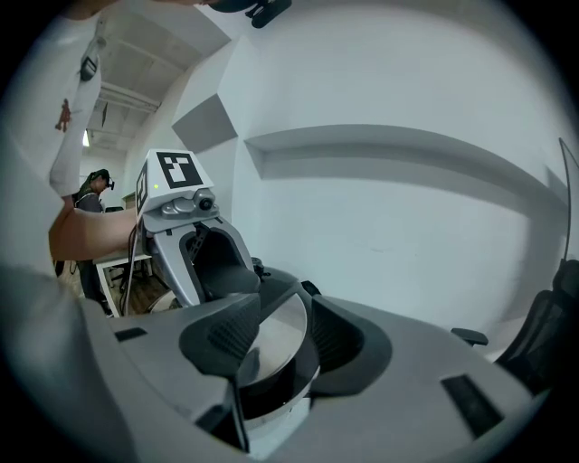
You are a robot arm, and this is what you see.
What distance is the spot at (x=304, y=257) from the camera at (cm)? 62.5 centimetres
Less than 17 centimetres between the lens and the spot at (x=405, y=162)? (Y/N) N
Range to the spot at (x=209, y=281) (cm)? 12.2 centimetres
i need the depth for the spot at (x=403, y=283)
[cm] 46.0 centimetres
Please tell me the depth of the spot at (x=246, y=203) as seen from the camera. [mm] 611 millimetres
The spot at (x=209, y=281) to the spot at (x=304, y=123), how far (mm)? 538 millimetres
